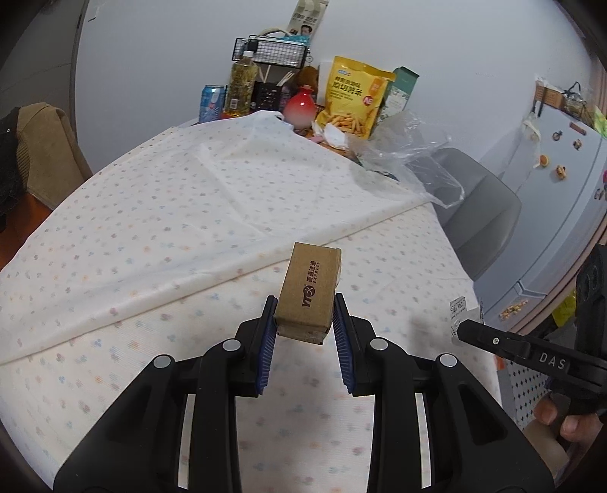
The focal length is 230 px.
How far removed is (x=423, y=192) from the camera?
0.504 metres

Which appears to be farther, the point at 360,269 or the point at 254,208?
the point at 254,208

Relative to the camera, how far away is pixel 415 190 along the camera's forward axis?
19.89 inches

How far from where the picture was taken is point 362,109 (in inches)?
25.22

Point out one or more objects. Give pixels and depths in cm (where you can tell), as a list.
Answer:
- pale fridge (561, 181)
- red-and-white vase (300, 107): 62.0 cm
- yellow snack bag (354, 97): 61.8 cm
- plain white wall (159, 56)
- blue can (211, 102): 49.6 cm
- box (309, 294): 10.8 cm

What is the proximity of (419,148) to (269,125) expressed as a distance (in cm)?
29.3

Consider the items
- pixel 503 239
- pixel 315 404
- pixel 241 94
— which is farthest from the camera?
pixel 241 94

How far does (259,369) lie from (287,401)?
11.3 centimetres

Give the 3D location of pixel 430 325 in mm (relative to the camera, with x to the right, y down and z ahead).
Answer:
(155, 100, 242)

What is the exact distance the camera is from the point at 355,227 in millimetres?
323

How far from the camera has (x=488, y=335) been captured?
127 millimetres

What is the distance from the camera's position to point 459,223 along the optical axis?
0.668m

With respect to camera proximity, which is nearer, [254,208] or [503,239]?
[254,208]

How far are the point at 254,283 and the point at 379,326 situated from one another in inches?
5.38

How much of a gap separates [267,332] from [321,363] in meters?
0.118

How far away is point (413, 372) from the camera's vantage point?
6.6 cm

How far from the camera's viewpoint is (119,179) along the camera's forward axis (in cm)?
28.1

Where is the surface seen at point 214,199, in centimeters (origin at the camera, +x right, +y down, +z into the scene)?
(-12.5, -6.1, 30.6)
